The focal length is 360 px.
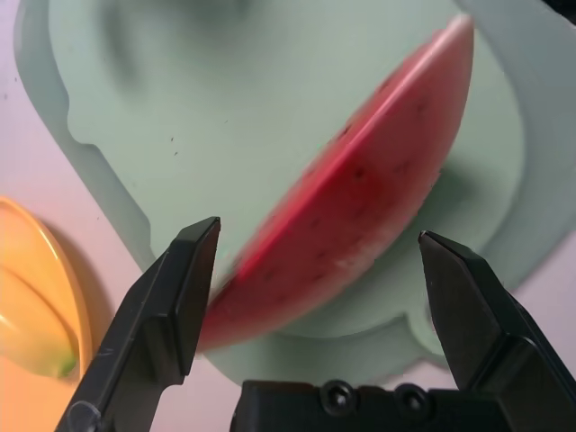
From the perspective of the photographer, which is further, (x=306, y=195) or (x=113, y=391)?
(x=306, y=195)

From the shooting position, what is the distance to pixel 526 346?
0.242ft

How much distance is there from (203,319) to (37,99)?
236 mm

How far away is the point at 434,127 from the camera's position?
9.9 centimetres

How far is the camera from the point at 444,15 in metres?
0.149

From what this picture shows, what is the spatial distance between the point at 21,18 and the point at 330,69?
0.813 feet

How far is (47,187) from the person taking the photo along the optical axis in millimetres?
234

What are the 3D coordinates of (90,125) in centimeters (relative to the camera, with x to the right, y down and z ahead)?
(-12.5, -5.9, 22.4)

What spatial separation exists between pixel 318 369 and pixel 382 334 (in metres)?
0.034

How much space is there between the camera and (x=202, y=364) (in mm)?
177

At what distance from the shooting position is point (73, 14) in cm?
23.9

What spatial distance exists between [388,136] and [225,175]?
0.109 metres

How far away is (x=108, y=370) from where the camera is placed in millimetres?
66

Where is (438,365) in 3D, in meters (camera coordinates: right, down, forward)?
(0.058, 0.057, 0.134)

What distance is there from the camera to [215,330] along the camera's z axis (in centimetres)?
10.8

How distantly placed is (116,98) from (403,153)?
0.626ft

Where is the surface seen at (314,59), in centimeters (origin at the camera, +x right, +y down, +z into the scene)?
(1.3, -7.7, 17.2)

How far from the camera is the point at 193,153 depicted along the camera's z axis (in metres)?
0.194

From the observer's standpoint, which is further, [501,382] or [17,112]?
[17,112]

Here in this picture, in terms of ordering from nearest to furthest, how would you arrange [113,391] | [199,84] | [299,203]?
1. [113,391]
2. [299,203]
3. [199,84]

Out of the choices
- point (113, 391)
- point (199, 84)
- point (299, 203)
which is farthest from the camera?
point (199, 84)

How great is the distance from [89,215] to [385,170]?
191 millimetres
